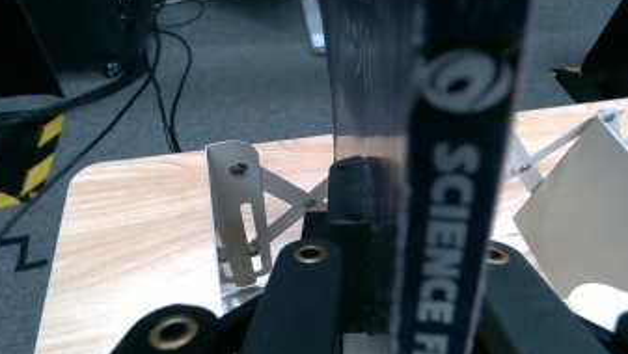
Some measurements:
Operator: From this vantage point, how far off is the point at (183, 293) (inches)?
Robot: approximately 12.8 in
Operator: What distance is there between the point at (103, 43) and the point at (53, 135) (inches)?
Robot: approximately 13.1 in
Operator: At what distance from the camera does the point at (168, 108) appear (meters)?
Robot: approximately 1.317 m
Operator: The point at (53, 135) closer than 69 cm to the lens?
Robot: nope
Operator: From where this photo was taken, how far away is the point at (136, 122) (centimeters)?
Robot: approximately 127.3 cm
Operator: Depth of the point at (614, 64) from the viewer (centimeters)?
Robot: approximately 127.9 cm
